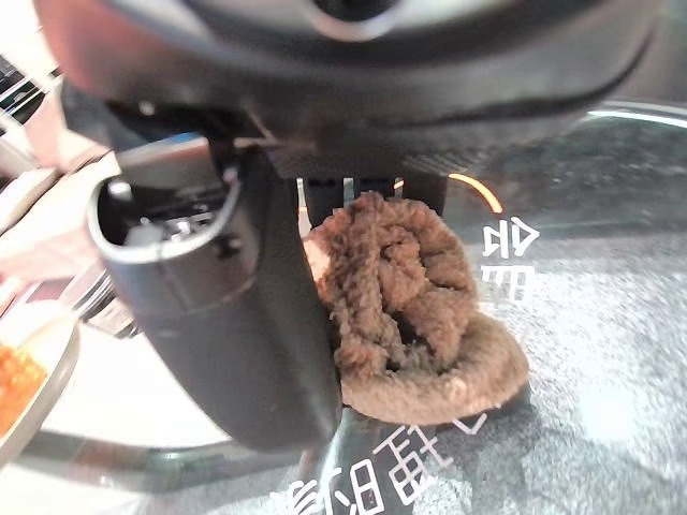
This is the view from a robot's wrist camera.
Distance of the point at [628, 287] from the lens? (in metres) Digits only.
0.130

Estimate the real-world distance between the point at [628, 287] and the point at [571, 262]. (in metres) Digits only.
0.023

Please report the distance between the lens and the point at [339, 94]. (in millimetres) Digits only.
46

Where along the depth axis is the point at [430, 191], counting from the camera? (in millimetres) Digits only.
101

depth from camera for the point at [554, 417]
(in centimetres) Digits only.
11.6

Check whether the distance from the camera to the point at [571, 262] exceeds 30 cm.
No

